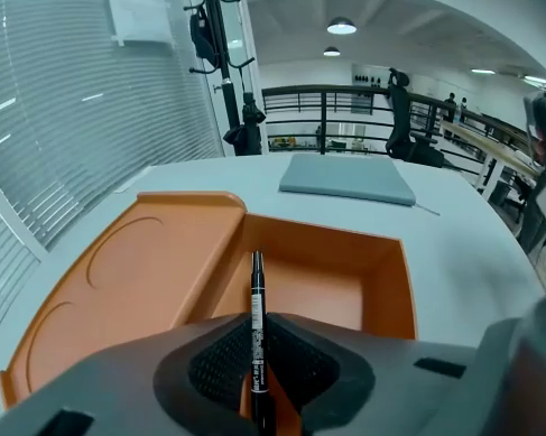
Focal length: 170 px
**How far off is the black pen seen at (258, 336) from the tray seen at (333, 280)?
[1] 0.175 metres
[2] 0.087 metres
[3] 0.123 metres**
[2] 0.087 metres

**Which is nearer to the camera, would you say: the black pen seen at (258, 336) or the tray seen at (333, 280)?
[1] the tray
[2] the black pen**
[2] the black pen

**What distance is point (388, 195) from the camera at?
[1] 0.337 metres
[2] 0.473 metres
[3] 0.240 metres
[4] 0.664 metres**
[3] 0.240 metres

